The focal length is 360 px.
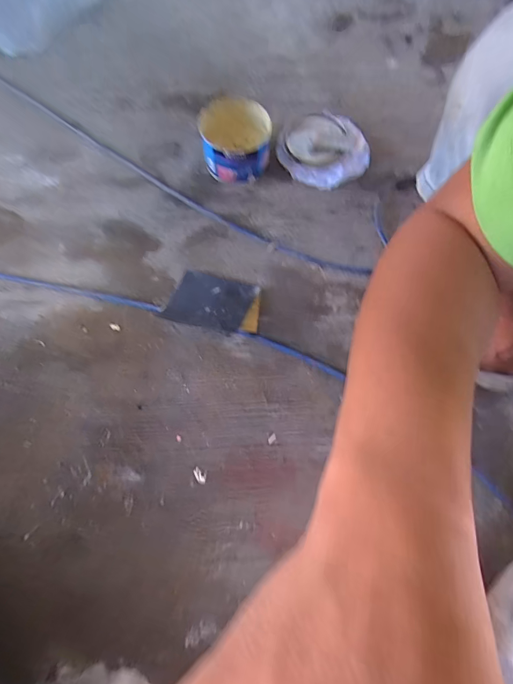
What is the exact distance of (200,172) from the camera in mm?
750

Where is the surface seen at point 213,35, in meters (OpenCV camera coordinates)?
(-0.104, -0.748, 0.872)

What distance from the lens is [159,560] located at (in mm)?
520

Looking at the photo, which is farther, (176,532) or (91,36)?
(91,36)

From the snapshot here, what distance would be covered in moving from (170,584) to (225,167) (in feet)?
2.308

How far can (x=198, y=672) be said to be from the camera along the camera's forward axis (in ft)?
0.364

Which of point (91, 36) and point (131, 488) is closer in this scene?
point (131, 488)

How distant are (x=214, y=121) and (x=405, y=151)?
397 millimetres

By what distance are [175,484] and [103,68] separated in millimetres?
977

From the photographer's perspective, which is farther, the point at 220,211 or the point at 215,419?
the point at 220,211

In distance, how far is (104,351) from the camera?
0.618m

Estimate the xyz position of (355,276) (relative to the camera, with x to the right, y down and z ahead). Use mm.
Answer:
(182, -121, 662)

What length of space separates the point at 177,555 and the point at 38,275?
0.530 metres

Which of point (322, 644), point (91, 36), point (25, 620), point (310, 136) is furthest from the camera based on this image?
point (91, 36)

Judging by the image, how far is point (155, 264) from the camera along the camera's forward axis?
2.204ft

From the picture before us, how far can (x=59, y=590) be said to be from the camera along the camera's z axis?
50.9 cm

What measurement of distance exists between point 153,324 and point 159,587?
390mm

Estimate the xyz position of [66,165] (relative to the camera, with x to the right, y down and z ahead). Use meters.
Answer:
(-0.397, -0.370, 0.760)

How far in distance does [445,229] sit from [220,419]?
17.19 inches

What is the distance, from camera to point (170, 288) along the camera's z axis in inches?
25.75

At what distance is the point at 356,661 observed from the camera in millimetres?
94

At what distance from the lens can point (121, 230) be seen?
2.298ft

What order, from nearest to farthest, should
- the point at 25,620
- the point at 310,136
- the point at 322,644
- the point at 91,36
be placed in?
1. the point at 322,644
2. the point at 25,620
3. the point at 310,136
4. the point at 91,36
